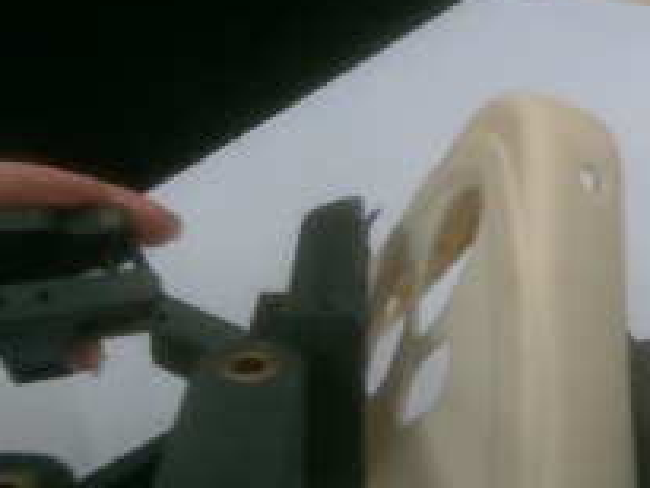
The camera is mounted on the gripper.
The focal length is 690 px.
Q: what's the real distance point (477,87) to point (71,331)
Use cm. Round it.
A: 32
Q: Figure out whether point (550,55) or point (115,52) is nearer the camera.
A: point (550,55)
Q: Please identify which of point (626,96) and point (71,331) is nearest the camera.
A: point (71,331)
Q: At what distance from the camera does point (477,87) appear? Use cm. Round it.
A: 42
Q: Looking at this photo, what's the depth of point (388,191)? Use cm. Round it.
A: 37
Q: Let me know the depth of point (331,166). Use cm. Round it.
A: 41
